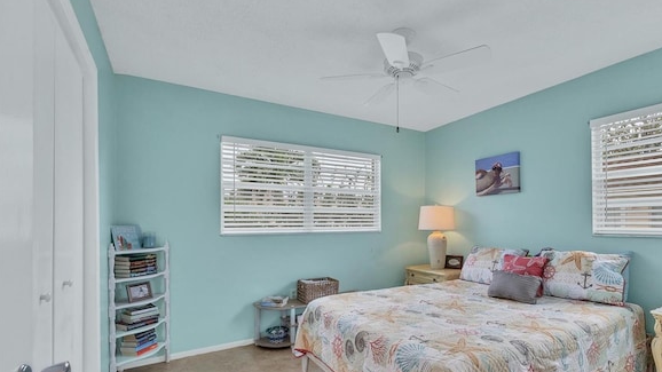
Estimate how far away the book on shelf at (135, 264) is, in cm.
288.3
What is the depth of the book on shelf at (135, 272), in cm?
283.8
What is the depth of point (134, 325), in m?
2.865
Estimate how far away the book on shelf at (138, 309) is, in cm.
296.0
